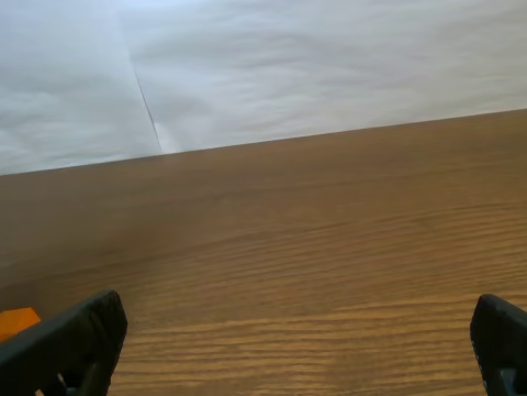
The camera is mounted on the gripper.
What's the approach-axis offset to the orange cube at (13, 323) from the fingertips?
0.141 m
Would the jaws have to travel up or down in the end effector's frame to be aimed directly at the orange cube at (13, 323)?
down
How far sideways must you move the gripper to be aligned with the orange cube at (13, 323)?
left 0.245 m
